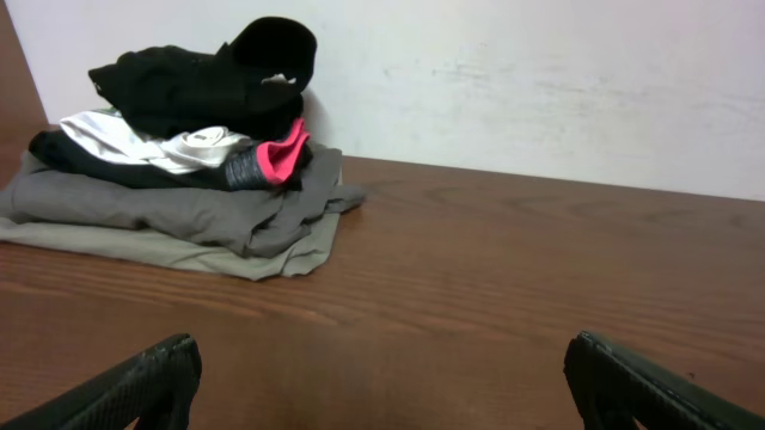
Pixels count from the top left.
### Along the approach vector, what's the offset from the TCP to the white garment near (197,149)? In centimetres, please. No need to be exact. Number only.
29

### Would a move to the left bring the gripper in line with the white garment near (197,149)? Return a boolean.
true

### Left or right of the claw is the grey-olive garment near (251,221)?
left

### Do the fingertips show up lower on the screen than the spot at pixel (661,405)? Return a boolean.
false

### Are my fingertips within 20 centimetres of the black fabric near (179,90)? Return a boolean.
false

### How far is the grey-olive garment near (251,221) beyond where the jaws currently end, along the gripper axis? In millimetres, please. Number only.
230

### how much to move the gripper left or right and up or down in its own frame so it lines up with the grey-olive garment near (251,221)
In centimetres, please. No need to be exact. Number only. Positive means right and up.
-12, -8

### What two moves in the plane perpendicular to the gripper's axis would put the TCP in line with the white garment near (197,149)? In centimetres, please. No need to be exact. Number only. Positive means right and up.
-18, -4

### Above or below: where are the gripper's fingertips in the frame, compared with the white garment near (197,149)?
below

